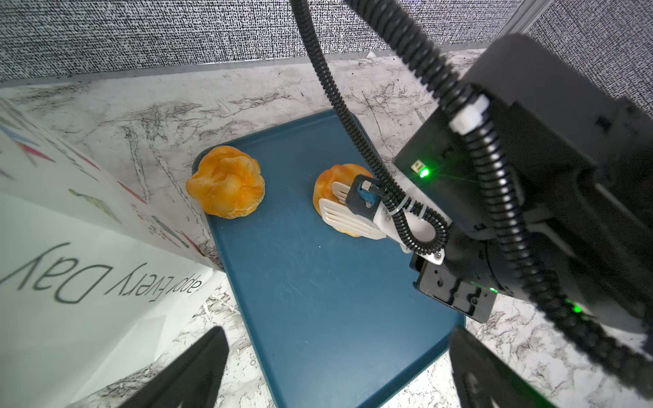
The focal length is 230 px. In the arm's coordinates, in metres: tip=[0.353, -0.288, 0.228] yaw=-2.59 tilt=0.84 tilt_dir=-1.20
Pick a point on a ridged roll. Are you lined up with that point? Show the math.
Ridged roll: pixel (226, 187)
Where the gripper would land if lowered straight down: (301, 312)
Offset right in the image ≈ -0.098 m
Offset up in the image ≈ 0.133 m
Image right, in the arm's axes = (cos(yaw), sin(yaw)) = (cos(-2.59), sin(-2.59)) = (-0.852, -0.524)
Image up, in the arm's axes = (-sin(yaw), cos(yaw)) = (0.524, -0.852)
Move = offset right × image right + offset up × image up = -0.098 × (-0.852, -0.524) + 0.133 × (0.524, -0.852) = (0.153, -0.062) m
Goal = tip + move = (0.353, -0.288) + (0.153, -0.062) = (0.506, -0.350) m
Length of the move = √(0.153² + (-0.062)²) = 0.165 m
Lined up (within 0.02 m)? 0.165 ≥ 0.02, so no
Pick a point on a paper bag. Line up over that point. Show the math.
Paper bag: pixel (70, 247)
Where the gripper would land if lowered straight down: (301, 312)
Offset right in the image ≈ -0.106 m
Offset up in the image ≈ 0.034 m
Image right, in the arm's axes = (cos(yaw), sin(yaw)) = (cos(-2.59), sin(-2.59)) = (-0.852, -0.524)
Image up, in the arm's axes = (-sin(yaw), cos(yaw)) = (0.524, -0.852)
Move = offset right × image right + offset up × image up = -0.106 × (-0.852, -0.524) + 0.034 × (0.524, -0.852) = (0.108, 0.027) m
Goal = tip + move = (0.353, -0.288) + (0.108, 0.027) = (0.461, -0.261) m
Length of the move = √(0.108² + 0.027²) = 0.111 m
Lined up before moving (within 0.02 m)? 0.111 ≥ 0.02, so no
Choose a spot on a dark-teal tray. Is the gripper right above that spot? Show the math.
Dark-teal tray: pixel (318, 300)
Where the gripper would land if lowered straight down: (301, 312)
Offset right in the image ≈ 0.022 m
Offset up in the image ≈ 0.013 m
Image right, in the arm's axes = (cos(yaw), sin(yaw)) = (cos(-2.59), sin(-2.59)) = (-0.852, -0.524)
Image up, in the arm's axes = (-sin(yaw), cos(yaw)) = (0.524, -0.852)
Move = offset right × image right + offset up × image up = 0.022 × (-0.852, -0.524) + 0.013 × (0.524, -0.852) = (-0.012, -0.023) m
Goal = tip + move = (0.353, -0.288) + (-0.012, -0.023) = (0.341, -0.311) m
Length of the move = √((-0.012)² + (-0.023)²) = 0.026 m
Lined up (within 0.02 m)? 0.026 ≥ 0.02, so no
